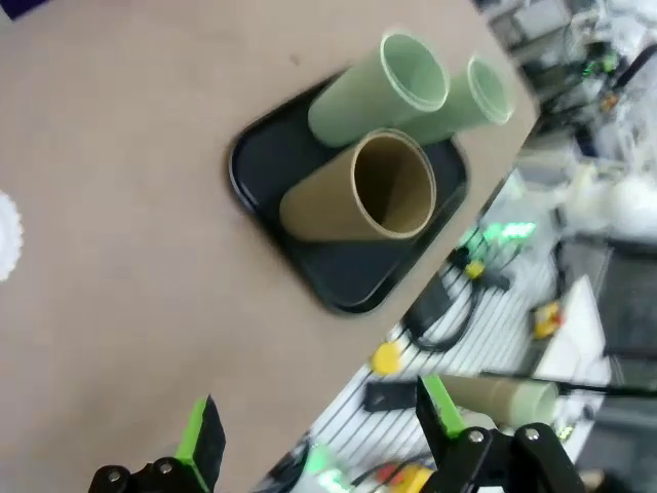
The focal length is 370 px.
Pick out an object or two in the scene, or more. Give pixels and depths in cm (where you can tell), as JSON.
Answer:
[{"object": "tray", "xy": [339, 294], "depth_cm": 43.3}, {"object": "tan cup", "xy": [360, 194]}]

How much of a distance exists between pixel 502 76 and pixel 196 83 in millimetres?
652

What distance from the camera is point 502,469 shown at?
85mm

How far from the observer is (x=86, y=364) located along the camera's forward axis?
291 millimetres

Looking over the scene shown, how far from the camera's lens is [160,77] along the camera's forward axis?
0.335 m

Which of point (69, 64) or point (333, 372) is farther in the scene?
point (333, 372)

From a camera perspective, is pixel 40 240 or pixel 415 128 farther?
pixel 415 128

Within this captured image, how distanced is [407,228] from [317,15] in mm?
345

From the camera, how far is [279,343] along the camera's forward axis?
394 mm

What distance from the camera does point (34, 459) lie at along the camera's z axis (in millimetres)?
249

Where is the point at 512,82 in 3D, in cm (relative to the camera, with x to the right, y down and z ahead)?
(42.7, -38.3, 70.3)

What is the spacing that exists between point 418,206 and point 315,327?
185 mm

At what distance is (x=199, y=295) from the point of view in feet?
1.157

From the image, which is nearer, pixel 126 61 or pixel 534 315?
pixel 126 61

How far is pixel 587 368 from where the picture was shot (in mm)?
1007

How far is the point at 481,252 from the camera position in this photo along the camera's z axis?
777mm

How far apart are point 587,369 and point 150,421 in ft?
4.269

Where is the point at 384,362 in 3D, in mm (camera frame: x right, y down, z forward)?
(106, 189, 623)
